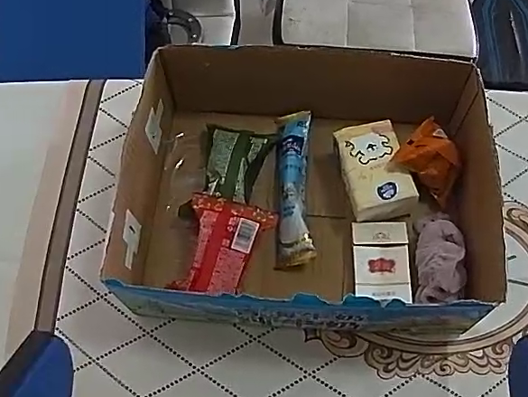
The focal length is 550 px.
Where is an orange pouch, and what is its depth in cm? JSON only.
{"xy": [430, 155], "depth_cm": 54.4}
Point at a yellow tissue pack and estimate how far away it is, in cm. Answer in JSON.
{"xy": [374, 168], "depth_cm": 55.5}
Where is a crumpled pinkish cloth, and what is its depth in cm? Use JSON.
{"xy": [440, 251], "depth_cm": 51.4}
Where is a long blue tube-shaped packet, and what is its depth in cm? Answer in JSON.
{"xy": [292, 187], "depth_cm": 57.4}
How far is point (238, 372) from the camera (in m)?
0.51
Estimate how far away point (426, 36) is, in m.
1.13
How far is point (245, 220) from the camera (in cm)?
52.3
